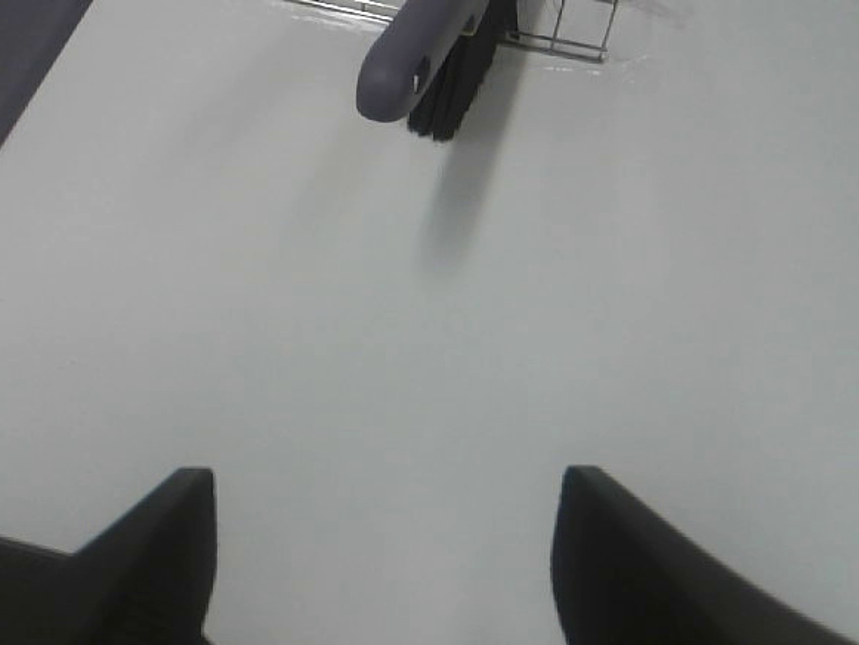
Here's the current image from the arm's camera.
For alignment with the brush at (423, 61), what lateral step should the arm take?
Right 0.022 m.
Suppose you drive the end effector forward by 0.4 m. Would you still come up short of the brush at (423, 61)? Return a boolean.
False
